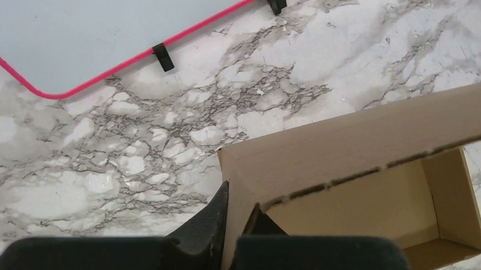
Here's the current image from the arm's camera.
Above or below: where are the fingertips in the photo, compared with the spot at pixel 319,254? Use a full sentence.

In the photo, the fingertips are above the spot at pixel 319,254.

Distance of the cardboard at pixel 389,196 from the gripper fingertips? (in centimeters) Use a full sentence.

The gap from the gripper tips to the cardboard at pixel 389,196 is around 27.8 centimeters.

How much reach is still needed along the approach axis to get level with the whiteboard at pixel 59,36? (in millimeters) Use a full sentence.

The gripper's remaining advance to be level with the whiteboard at pixel 59,36 is 172 millimeters.

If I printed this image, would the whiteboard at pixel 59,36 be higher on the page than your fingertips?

Yes.

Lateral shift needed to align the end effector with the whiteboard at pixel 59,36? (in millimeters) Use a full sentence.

The lateral move that lines the hand up with the whiteboard at pixel 59,36 is 171 millimeters to the left.

